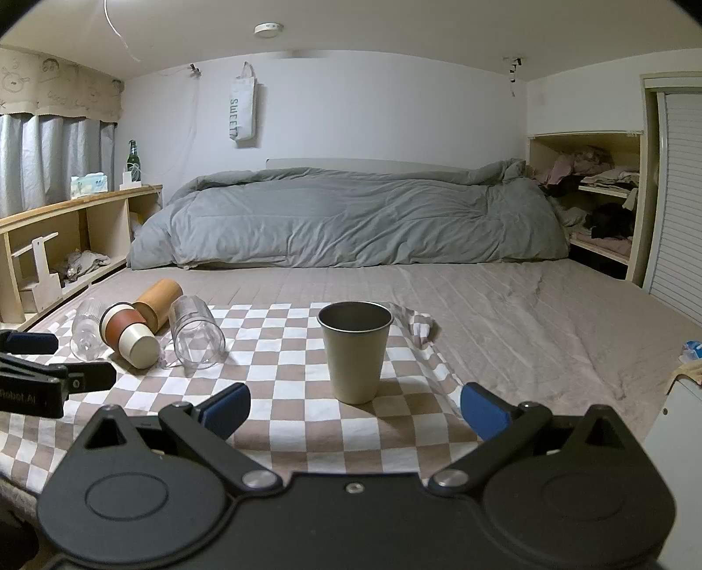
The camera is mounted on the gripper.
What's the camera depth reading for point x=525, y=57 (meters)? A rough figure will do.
1.0

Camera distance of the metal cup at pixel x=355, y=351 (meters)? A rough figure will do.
0.3

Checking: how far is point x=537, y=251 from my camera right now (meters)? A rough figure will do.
1.2

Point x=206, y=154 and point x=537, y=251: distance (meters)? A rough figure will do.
1.6

